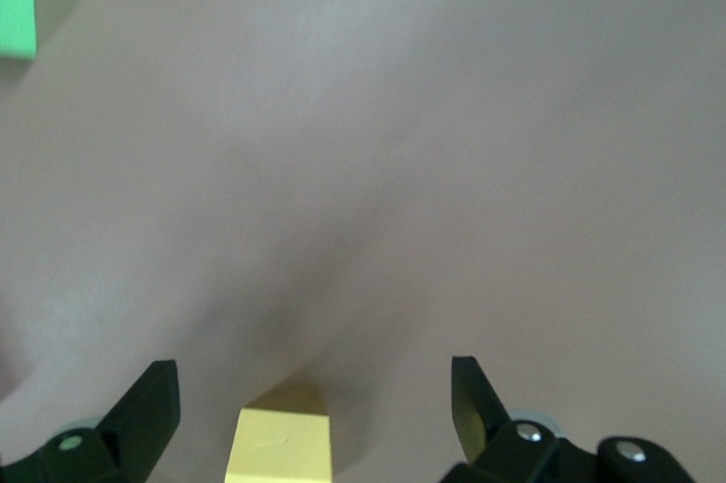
(1) Work out how far the gripper fingertips are from the yellow block.
1. 26.5 centimeters
2. 11.0 centimeters
3. 17.1 centimeters
4. 41.2 centimeters
Solution: 3
